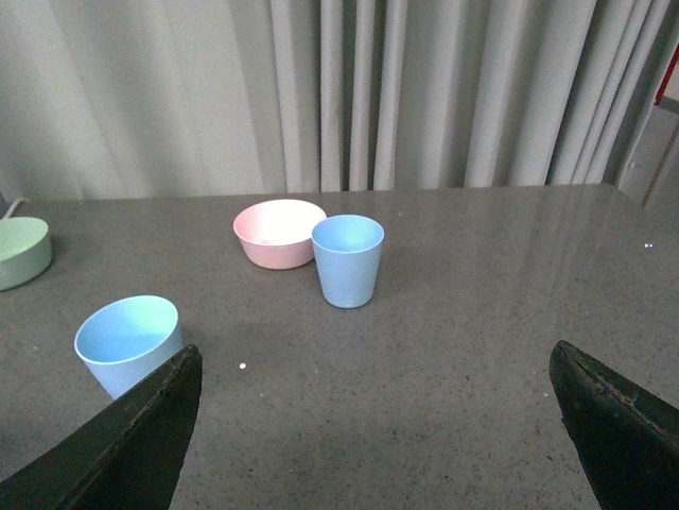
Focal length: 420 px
how far away is the spot at <117, 462> from the camera in this shot -> about 6.7 cm
How far into the scene is the spot at <493, 435>, counting from the camera? -> about 33.6 cm
distance from the spot at <292, 494> to the spot at <254, 385>? -> about 10.7 cm
Which lies at the greater depth: the spot at <254, 385> or the spot at <9, 136>? -> the spot at <9, 136>
Which lies at the greater depth: the spot at <292, 494> or the spot at <53, 164>? -> the spot at <53, 164>
Kindly provide the distance between the spot at <305, 357> and the spot at <493, 435>. -> about 17.9 cm
